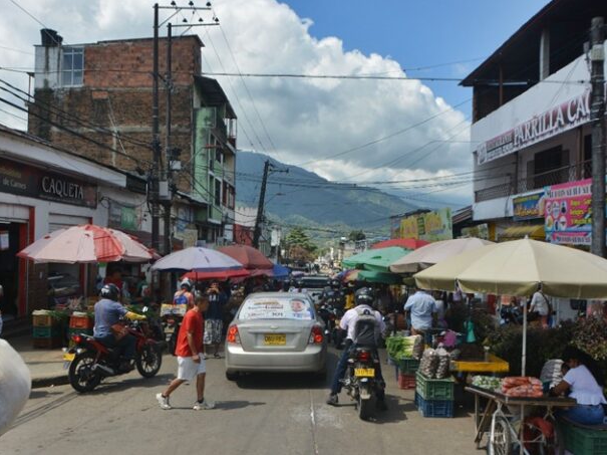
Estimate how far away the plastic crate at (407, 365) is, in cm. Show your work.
Endpoints: (395, 365), (419, 365)
Physical size ≈ 38.1 cm
Apparent size = 419 − 395 = 24 px
Focal length ≈ 550 px
Distance from the camera = focal length × physical size ÷ apparent size = 550 × 38.1 ÷ 24 = 873.1 cm
